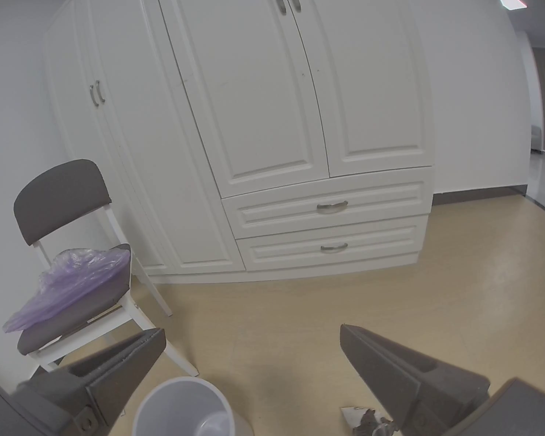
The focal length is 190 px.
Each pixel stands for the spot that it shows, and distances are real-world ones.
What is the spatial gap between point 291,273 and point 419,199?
606 millimetres

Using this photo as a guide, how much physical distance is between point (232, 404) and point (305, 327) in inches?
14.12

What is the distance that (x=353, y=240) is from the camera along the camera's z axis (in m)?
0.728

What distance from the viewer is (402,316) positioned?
55.8 cm

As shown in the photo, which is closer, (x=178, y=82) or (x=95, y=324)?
(x=95, y=324)

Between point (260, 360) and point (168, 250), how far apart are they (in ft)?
2.183

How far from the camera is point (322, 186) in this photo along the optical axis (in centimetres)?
64.4

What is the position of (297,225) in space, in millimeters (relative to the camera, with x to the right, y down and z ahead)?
(97, 27, 719)

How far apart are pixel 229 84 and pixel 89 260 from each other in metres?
0.695

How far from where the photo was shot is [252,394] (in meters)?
0.424

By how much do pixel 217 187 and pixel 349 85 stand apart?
1.837 feet

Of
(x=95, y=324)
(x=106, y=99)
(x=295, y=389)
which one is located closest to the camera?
(x=95, y=324)

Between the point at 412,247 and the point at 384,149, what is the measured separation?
0.433 metres

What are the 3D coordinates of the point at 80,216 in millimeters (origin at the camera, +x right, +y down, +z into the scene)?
(-682, -21, 476)

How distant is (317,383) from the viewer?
429mm

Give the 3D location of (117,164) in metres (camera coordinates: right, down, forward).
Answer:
(-0.674, -0.253, 0.668)

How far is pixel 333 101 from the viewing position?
1.739 feet

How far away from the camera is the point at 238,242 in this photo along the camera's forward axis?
2.591 feet

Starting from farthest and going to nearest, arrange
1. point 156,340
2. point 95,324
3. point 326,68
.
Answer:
point 326,68, point 95,324, point 156,340

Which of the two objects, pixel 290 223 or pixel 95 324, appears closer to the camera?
pixel 95 324

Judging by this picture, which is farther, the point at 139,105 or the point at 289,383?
the point at 139,105

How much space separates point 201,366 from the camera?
0.521 m

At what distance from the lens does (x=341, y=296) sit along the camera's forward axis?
71.2 centimetres
